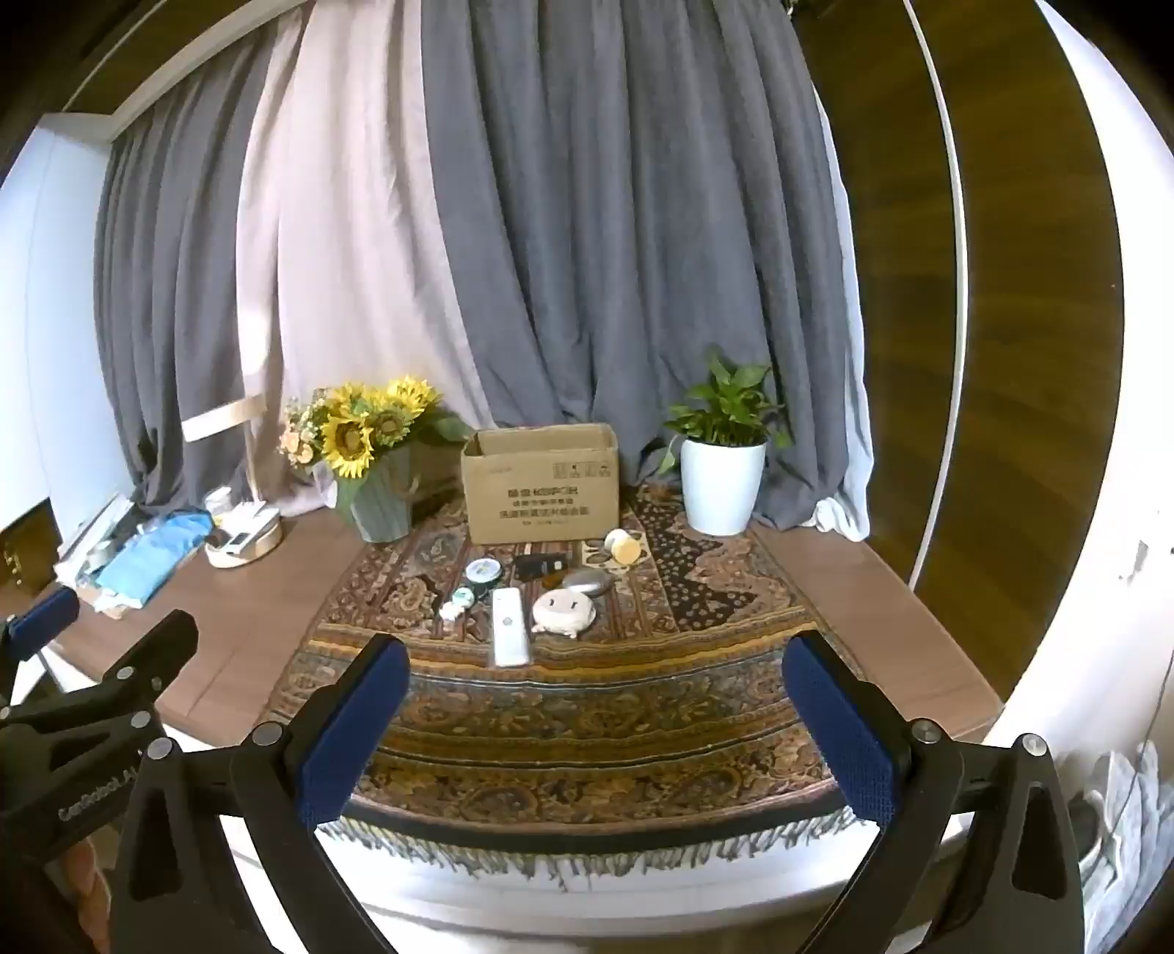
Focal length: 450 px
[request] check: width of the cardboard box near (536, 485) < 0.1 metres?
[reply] Nope
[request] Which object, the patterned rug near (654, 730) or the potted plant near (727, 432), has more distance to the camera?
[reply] potted plant
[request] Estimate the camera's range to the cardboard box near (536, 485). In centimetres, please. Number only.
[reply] 65.3
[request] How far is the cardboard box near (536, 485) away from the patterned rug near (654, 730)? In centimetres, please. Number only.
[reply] 39.1
